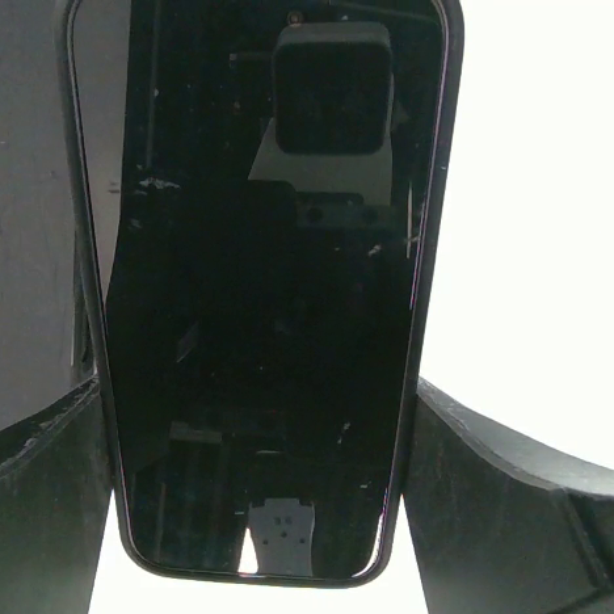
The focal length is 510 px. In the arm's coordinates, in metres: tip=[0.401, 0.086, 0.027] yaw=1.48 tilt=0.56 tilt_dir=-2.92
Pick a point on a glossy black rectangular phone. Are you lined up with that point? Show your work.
Glossy black rectangular phone: at (257, 341)
Going straight down, the gripper lands at: (260, 379)
Gap right in the picture ≈ 0.005 m
Gap up in the picture ≈ 0.023 m
Picture right, in the arm's axes = (cos(yaw), sin(yaw)) = (cos(1.48), sin(1.48)) = (0.091, 0.996)
Picture up, in the arm's axes = (-sin(yaw), cos(yaw)) = (-0.996, 0.091)
Move = gap right × picture right + gap up × picture up = 0.005 × (0.091, 0.996) + 0.023 × (-0.996, 0.091) = (-0.022, 0.007) m
Target = tip + move = (0.401, 0.086) + (-0.022, 0.007) = (0.379, 0.093) m
Distance to move = √((-0.022)² + 0.007²) = 0.023 m
Lined up (within 0.02 m)? 0.023 ≥ 0.02, so no
